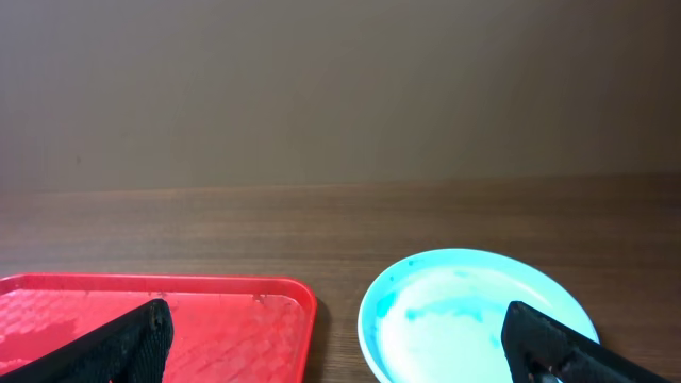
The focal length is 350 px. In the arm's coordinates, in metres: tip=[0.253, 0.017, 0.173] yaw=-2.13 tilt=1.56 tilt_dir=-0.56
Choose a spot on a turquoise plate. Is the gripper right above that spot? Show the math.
Turquoise plate: pixel (479, 319)
Spot straight below the gripper: below the image
Error right in the image ≈ 0.116 m
Error up in the image ≈ 0.161 m
Image right, in the arm's axes = (cos(yaw), sin(yaw)) = (cos(-2.13), sin(-2.13)) = (-0.531, -0.848)
Image up, in the arm's axes = (-sin(yaw), cos(yaw)) = (0.848, -0.531)
Move = error right × image right + error up × image up = 0.116 × (-0.531, -0.848) + 0.161 × (0.848, -0.531) = (0.075, -0.184) m
Target = tip + move = (0.253, 0.017) + (0.075, -0.184) = (0.328, -0.167) m
Distance to move = √(0.075² + (-0.184)²) = 0.199 m
Lined up (within 0.02 m)? 0.199 ≥ 0.02, so no
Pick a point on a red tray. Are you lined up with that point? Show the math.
Red tray: pixel (160, 285)
Spot straight below the gripper: below the image
Error right in the image ≈ -0.215 m
Error up in the image ≈ 0.234 m
Image right, in the arm's axes = (cos(yaw), sin(yaw)) = (cos(-2.13), sin(-2.13)) = (-0.531, -0.848)
Image up, in the arm's axes = (-sin(yaw), cos(yaw)) = (0.848, -0.531)
Move = error right × image right + error up × image up = -0.215 × (-0.531, -0.848) + 0.234 × (0.848, -0.531) = (0.313, 0.058) m
Target = tip + move = (0.253, 0.017) + (0.313, 0.058) = (0.566, 0.075) m
Distance to move = √(0.313² + 0.058²) = 0.318 m
Lined up (within 0.02 m)? 0.318 ≥ 0.02, so no
